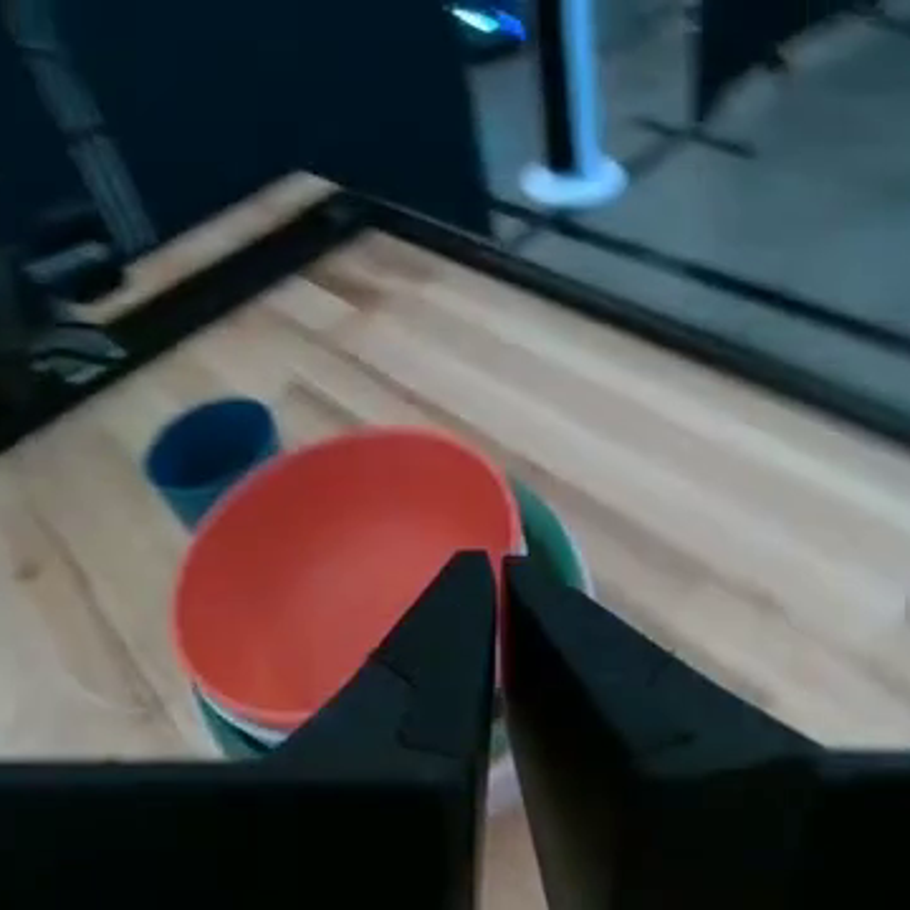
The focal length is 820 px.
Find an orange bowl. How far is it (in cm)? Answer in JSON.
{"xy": [327, 539], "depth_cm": 38.7}
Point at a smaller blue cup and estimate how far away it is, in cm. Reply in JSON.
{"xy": [213, 443], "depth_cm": 49.5}
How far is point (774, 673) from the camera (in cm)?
40.4
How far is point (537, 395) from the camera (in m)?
0.59
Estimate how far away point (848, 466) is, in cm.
48.5
